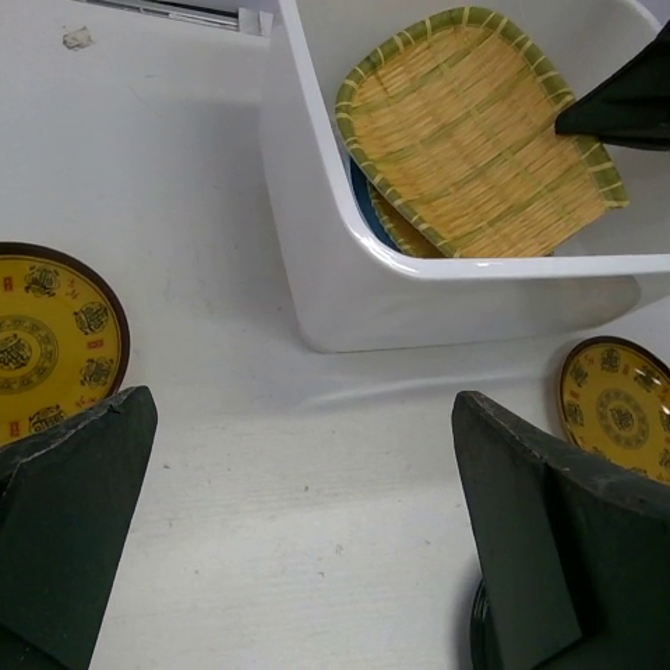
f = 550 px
Query: How far do the fingertips need to slide left or right to match up with the gold-patterned plate at pixel <627, 411>?
1) 275 millimeters right
2) 275 millimeters left
Result: 1) 275 millimeters right
Query: What is the depth gap between the gripper fingertips and the gold-patterned plate at pixel <627, 411>, along the approach direction only?
1) 176 millimeters
2) 723 millimeters
3) 87 millimeters
4) 357 millimeters
Result: 1) 176 millimeters
Query: I need to line up with the yellow woven-look plate at pixel <447, 115>. How far sideways?
1) 104 millimeters right
2) 104 millimeters left
Result: 1) 104 millimeters right
Query: Quick check: fingertips to the yellow woven-look plate at pixel <447, 115>, along the approach axis, how far?
1) 608 millimeters
2) 181 millimeters
3) 99 millimeters
4) 332 millimeters
Result: 4) 332 millimeters
